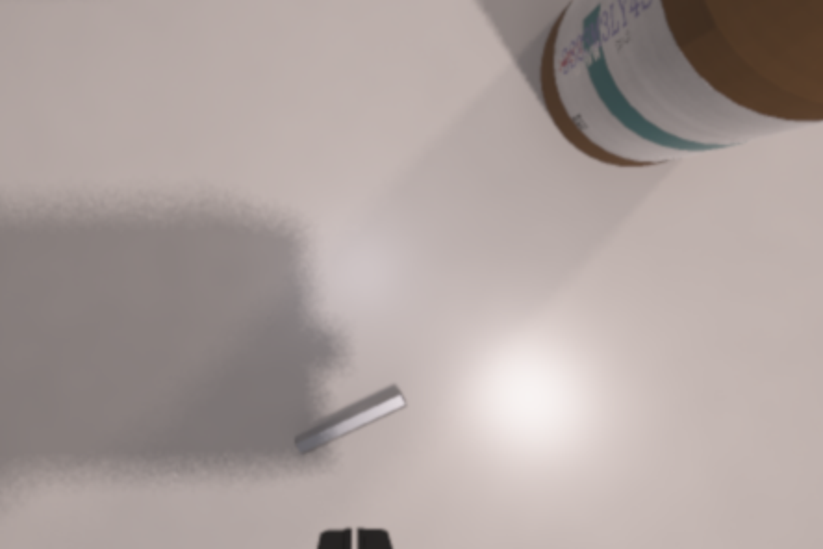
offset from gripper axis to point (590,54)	2.3 in to the right, 3.7 in up
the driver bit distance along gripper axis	2.8 in
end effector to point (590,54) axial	2.3 in
